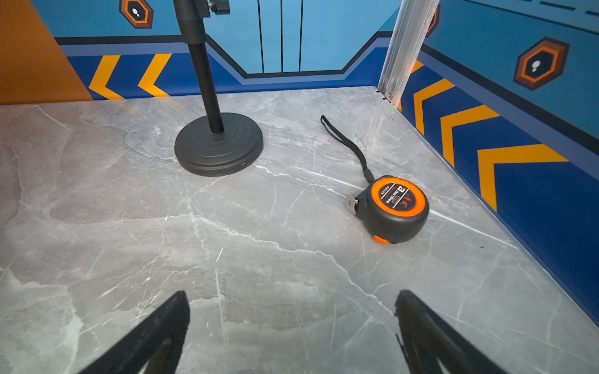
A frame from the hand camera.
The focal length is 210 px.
### Does the tape measure near (390, 207) appear somewhere other than left of the photo's centre?
yes

### If the two vertical halves of the frame changed places, would the tape measure near (390, 207) be found to the right of the centre line?
no

